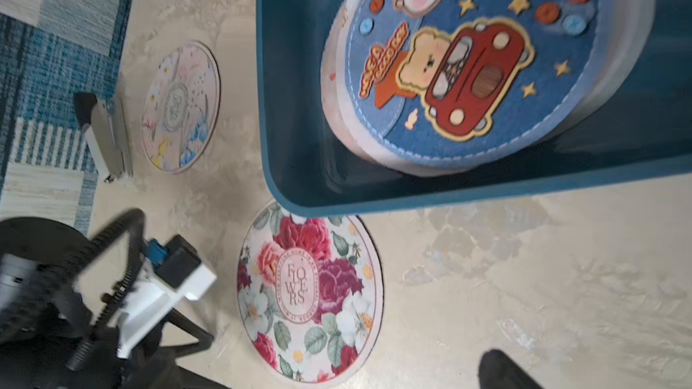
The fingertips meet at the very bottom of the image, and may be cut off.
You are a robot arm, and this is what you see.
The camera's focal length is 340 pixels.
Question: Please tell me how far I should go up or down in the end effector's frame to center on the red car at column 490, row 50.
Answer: up by 6.1 cm

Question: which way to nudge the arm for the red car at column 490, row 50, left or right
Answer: right

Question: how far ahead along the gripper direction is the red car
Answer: 18.1 cm

